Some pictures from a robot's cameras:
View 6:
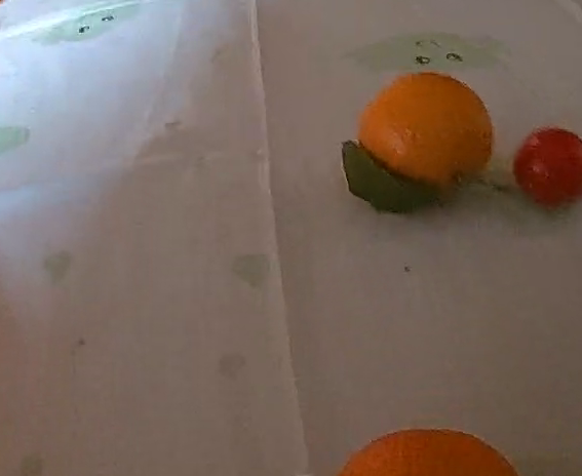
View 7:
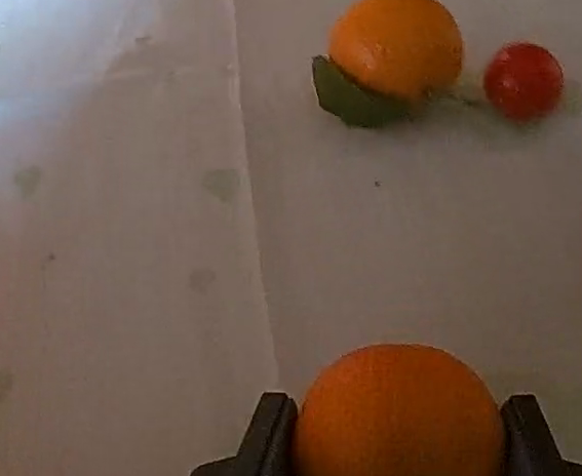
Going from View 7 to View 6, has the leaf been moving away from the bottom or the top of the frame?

The top.

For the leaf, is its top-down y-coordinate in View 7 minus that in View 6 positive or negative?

Negative.

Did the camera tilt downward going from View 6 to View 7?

Yes.

